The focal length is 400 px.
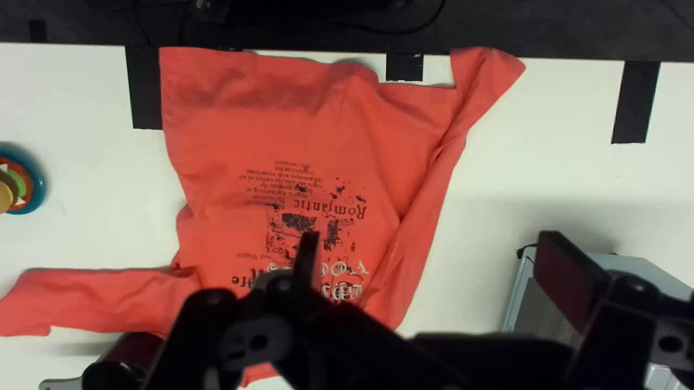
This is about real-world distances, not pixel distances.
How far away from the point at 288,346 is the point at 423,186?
1.579ft

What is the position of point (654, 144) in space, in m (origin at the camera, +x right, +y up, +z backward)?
(0.442, 0.072, -0.573)

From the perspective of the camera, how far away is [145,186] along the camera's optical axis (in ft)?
1.88

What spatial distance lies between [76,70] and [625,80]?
2.406 ft

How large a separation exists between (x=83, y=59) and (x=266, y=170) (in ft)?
0.90

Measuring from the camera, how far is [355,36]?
1.19 metres

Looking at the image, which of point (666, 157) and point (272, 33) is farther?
point (272, 33)

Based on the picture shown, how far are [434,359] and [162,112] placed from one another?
541 millimetres

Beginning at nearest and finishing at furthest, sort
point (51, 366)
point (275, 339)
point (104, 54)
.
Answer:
1. point (275, 339)
2. point (104, 54)
3. point (51, 366)

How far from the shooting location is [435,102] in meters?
0.55

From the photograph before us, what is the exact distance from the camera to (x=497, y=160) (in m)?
0.58

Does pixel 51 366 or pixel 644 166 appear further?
pixel 51 366

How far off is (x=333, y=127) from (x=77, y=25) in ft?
3.50

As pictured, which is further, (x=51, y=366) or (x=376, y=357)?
(x=51, y=366)

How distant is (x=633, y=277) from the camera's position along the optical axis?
0.12 meters

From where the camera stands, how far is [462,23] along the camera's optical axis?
1.16 metres

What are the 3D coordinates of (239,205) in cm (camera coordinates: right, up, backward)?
(-15.4, -1.5, -56.6)

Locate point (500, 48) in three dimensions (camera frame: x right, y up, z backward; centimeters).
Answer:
(44.8, 43.2, -116.8)

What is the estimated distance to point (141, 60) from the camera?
52.0cm

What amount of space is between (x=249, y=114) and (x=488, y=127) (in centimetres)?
33.0

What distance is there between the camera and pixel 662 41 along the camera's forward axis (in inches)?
45.30

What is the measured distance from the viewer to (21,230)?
0.59m

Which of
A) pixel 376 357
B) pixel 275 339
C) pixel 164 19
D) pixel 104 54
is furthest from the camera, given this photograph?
pixel 164 19
